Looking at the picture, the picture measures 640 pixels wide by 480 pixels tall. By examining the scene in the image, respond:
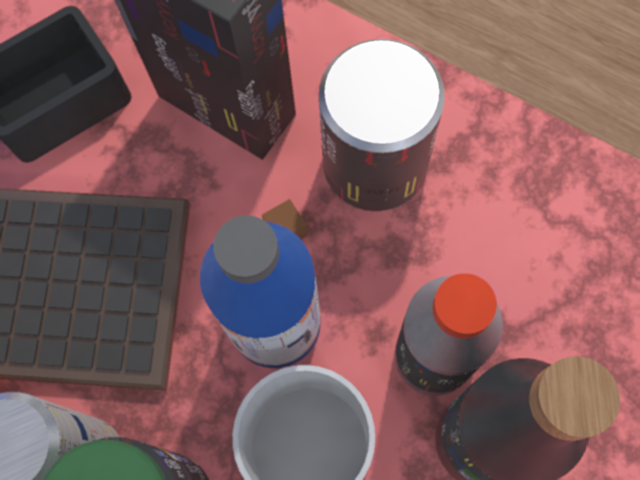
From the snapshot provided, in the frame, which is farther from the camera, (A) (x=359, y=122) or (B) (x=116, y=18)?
(B) (x=116, y=18)

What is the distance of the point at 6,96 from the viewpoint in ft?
2.010

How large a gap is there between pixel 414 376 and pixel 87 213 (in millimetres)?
247

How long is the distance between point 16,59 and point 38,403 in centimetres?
28.2

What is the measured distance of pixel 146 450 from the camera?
0.412m

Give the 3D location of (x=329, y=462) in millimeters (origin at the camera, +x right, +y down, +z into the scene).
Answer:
(6, 140, 527)

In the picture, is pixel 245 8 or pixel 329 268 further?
pixel 329 268

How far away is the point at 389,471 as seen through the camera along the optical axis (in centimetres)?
52.8

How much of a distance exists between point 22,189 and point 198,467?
0.752 feet

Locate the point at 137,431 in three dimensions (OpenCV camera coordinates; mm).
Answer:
(-118, 124, 540)

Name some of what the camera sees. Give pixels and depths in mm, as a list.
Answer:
- tray (50, 73): 617 mm
- can (379, 122): 481 mm

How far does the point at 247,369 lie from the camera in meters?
0.550

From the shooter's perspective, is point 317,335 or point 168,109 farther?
point 168,109

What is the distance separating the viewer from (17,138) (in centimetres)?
56.5

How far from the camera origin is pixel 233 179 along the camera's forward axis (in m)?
0.591

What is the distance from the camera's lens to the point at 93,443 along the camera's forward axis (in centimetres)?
39.6

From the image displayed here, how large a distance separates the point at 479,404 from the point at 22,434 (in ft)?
0.728

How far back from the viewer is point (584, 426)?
1.012 ft
